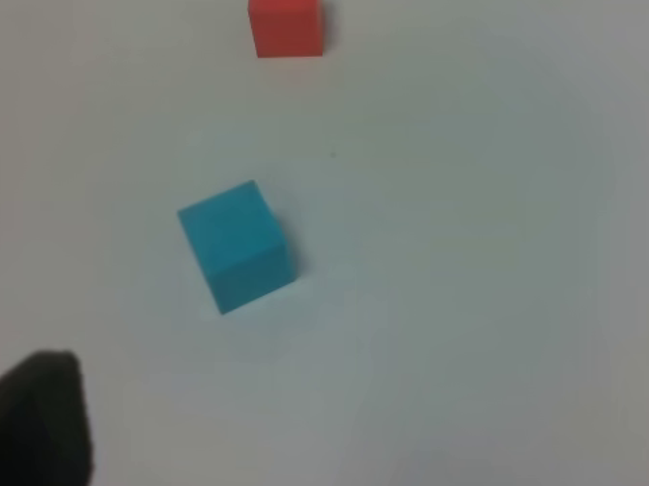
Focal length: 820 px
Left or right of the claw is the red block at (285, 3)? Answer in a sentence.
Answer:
Compared with the jaws, the red block at (285, 3) is off to the left.
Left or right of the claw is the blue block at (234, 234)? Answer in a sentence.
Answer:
Compared with the jaws, the blue block at (234, 234) is off to the left.
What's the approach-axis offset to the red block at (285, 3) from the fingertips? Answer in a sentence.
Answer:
Along where the gripper points, the separation between its tips and the red block at (285, 3) is 0.379 metres.
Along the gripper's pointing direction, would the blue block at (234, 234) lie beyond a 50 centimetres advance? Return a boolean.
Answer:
false
